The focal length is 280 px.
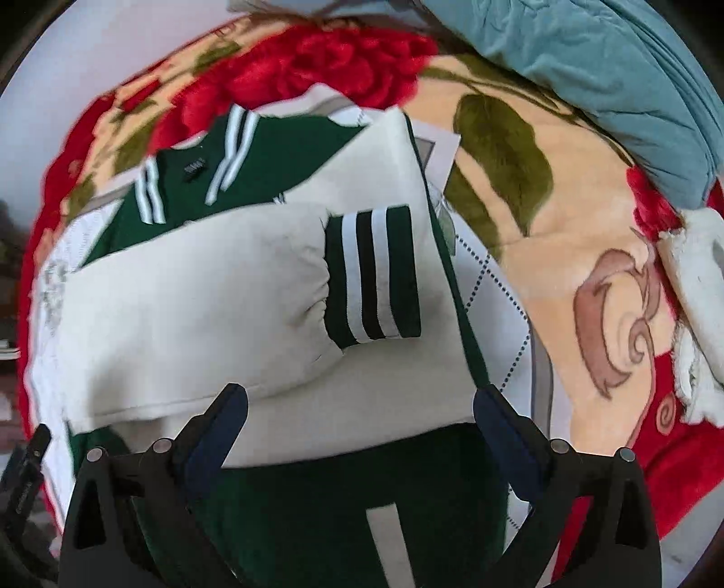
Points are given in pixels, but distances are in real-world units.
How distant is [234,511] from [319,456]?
9.6 centimetres

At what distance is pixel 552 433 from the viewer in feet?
0.547

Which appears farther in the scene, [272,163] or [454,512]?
[272,163]

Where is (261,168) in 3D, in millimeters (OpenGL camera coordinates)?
(-90, 127, -224)

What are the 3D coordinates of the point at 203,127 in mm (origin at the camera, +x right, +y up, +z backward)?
(-221, 254, -289)

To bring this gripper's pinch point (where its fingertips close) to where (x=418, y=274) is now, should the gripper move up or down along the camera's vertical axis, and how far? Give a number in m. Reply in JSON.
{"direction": "up", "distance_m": 0.059}

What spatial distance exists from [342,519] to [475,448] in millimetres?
108

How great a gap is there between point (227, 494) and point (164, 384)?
10.4 cm

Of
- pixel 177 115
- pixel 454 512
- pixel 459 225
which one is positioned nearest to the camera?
pixel 454 512

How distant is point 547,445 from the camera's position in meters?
0.062

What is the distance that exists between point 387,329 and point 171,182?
0.286m

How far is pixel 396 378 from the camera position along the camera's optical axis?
7.12 inches

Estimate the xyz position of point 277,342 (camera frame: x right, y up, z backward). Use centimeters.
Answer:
(-5.6, -2.3, -18.4)

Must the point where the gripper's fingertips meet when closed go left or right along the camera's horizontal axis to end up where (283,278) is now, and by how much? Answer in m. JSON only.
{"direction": "left", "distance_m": 0.055}

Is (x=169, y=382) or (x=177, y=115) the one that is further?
(x=177, y=115)

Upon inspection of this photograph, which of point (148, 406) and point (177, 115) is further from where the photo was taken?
point (177, 115)

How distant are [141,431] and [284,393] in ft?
0.546

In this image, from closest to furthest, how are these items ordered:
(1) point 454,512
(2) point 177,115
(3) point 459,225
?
(1) point 454,512, (3) point 459,225, (2) point 177,115

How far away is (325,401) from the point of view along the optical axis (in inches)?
7.16

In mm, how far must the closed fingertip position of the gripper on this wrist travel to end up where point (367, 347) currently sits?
59

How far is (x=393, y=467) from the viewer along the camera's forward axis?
168 mm

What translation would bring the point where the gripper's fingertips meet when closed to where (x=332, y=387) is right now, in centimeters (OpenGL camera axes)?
(-2.0, -1.7, -5.4)

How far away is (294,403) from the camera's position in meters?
0.184

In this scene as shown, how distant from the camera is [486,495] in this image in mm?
153

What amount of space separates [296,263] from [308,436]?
0.397 feet

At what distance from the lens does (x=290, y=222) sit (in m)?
0.194

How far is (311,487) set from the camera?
0.168 metres
